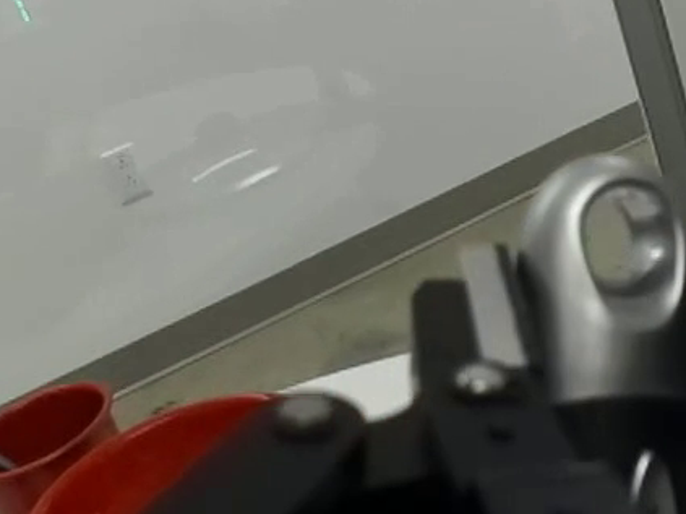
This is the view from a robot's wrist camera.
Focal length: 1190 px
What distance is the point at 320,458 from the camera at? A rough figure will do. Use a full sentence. The point at 320,458 has a depth from the camera of 11 centimeters.
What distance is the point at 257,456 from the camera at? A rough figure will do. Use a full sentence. The point at 257,456 has a depth from the camera of 11 centimeters.
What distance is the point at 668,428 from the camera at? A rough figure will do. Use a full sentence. The point at 668,428 has a depth from the camera of 16 centimeters.
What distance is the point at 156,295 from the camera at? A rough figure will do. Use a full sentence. The point at 156,295 has a depth from the camera of 281 centimeters.
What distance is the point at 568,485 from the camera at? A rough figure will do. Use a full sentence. The point at 568,485 has a depth from the camera of 10 centimeters.
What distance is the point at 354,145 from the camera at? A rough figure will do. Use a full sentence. The point at 354,145 has a depth from the camera of 288 centimeters.
